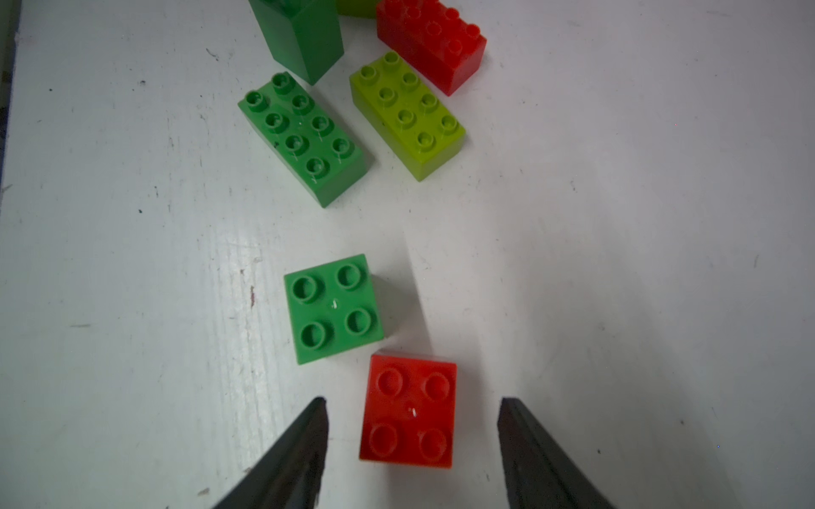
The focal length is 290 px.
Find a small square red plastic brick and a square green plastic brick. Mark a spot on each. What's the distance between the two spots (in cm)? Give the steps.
Small square red plastic brick: at (408, 412), depth ≈ 11.2 cm
Square green plastic brick: at (332, 309), depth ≈ 10.7 cm
Offset across the image ≈ 4.8 cm
Depth offset = 11.2 - 10.7 = 0.5 cm
Total distance = √(offset across the image² + depth offset²) = √(4.8² + 0.5²) = 4.8 cm
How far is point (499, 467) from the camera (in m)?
0.13
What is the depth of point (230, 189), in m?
0.16
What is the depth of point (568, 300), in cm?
15.3
